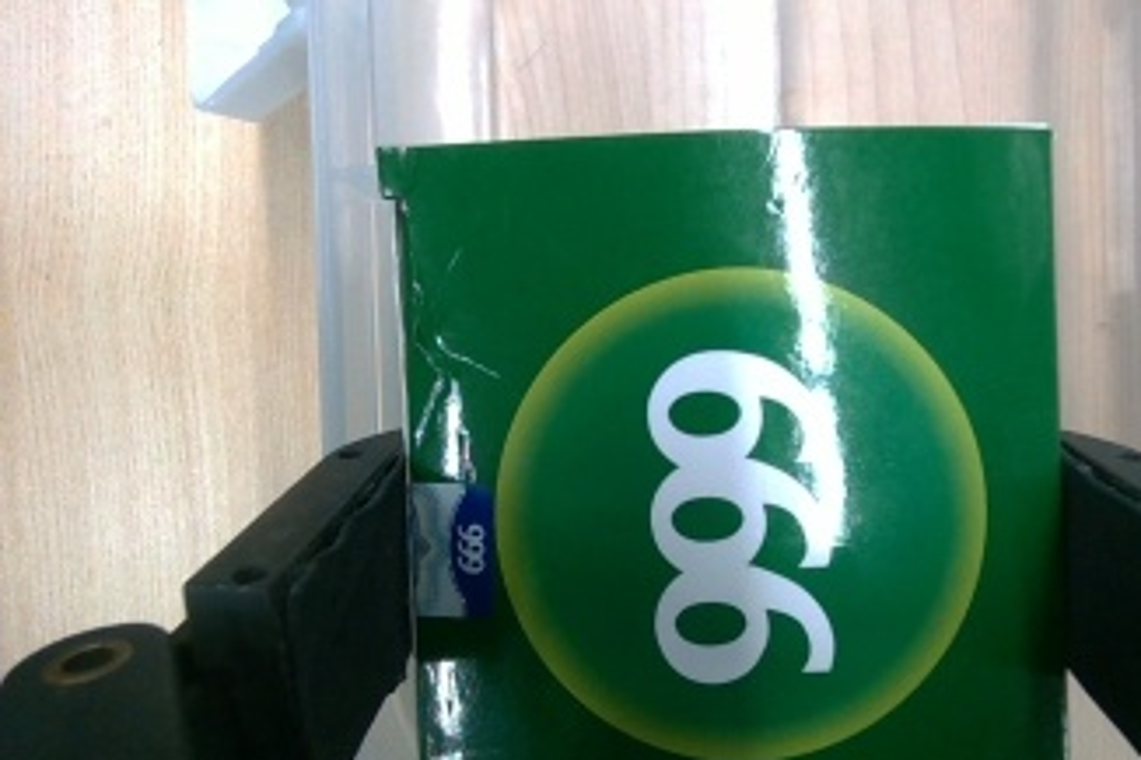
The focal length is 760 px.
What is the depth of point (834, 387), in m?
0.079
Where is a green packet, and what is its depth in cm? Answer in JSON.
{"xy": [733, 313], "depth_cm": 7.8}
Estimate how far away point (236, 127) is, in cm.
19.7
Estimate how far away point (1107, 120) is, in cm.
20.4
